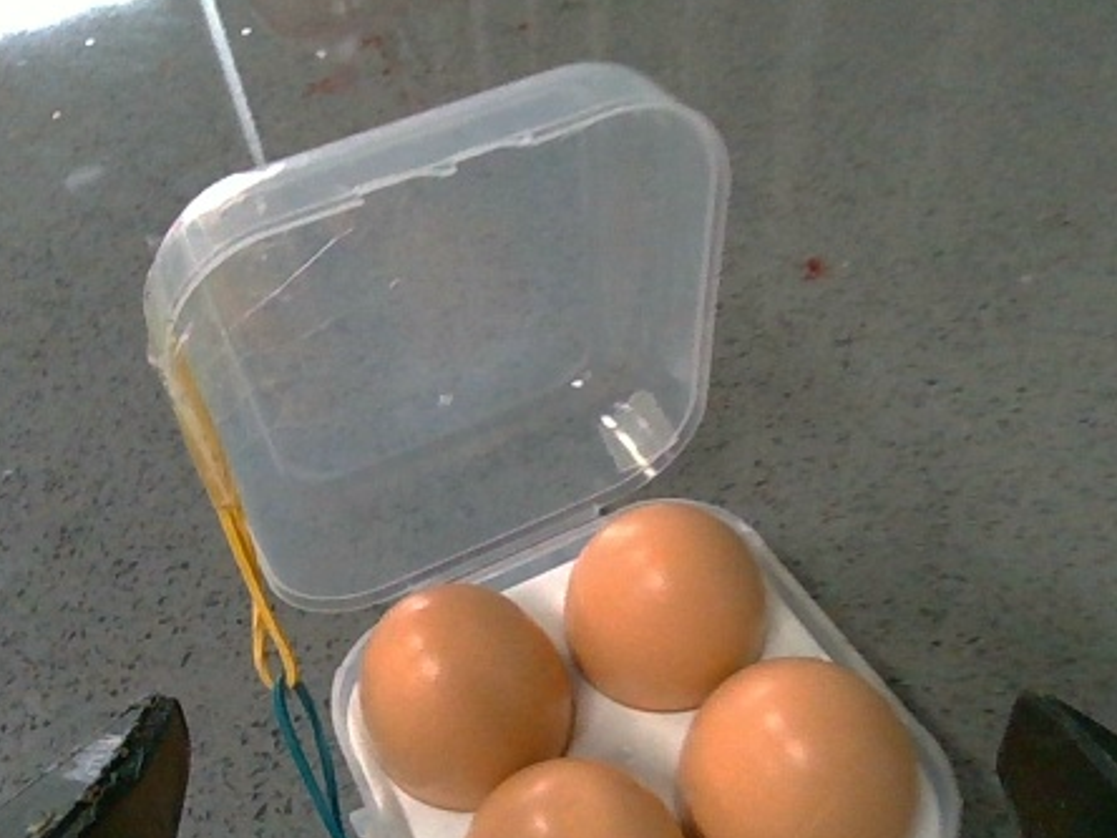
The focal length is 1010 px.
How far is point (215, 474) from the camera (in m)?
0.171
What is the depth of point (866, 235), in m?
0.360
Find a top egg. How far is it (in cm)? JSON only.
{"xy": [670, 590], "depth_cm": 19.6}
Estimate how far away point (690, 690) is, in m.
0.198
